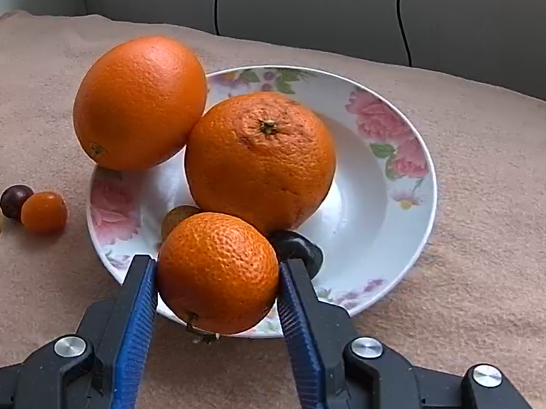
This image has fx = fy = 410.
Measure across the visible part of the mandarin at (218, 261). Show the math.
Physical size ≈ 3.5 cm
Edge pixels: (205, 333), (228, 215)
Size in the image = √((228 - 205)² + (333 - 215)²) = 120 px
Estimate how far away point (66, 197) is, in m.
0.255
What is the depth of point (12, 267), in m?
0.217
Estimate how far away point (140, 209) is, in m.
0.219
